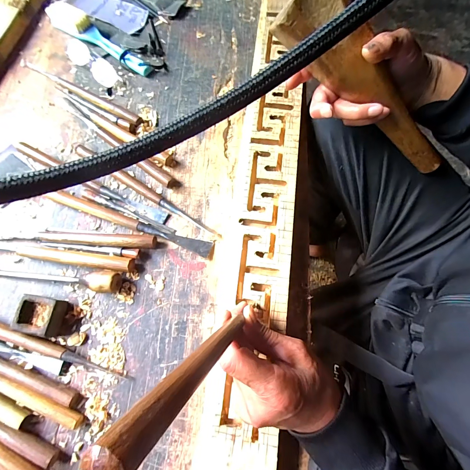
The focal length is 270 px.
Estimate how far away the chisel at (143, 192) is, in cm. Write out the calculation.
Edge pixels: (74, 147), (220, 237)
Physical span: about 25.1 cm
Span in the image = sqrt((220 - 74)^2 + (237 - 147)^2) = 172 px
Depth = focal length * physical span / span in the image = 270 * 25.1 / 172 = 39.4 cm
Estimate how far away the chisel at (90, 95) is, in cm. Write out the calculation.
Edge pixels: (26, 62), (139, 124)
Physical span: about 21.6 cm
Span in the image = sqrt((139 - 26)^2 + (124 - 62)^2) = 129 px
Depth = focal length * physical span / span in the image = 270 * 21.6 / 129 = 45.2 cm
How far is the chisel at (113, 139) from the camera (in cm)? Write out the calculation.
Edge pixels: (65, 95), (173, 188)
Physical span: about 22.3 cm
Span in the image = sqrt((173 - 65)^2 + (188 - 95)^2) = 143 px
Depth = focal length * physical span / span in the image = 270 * 22.3 / 143 = 42.1 cm
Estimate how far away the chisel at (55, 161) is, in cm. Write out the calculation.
Edge pixels: (14, 144), (166, 220)
Physical span: about 25.0 cm
Span in the image = sqrt((166 - 14)^2 + (220 - 144)^2) = 170 px
Depth = focal length * physical span / span in the image = 270 * 25.0 / 170 = 39.7 cm
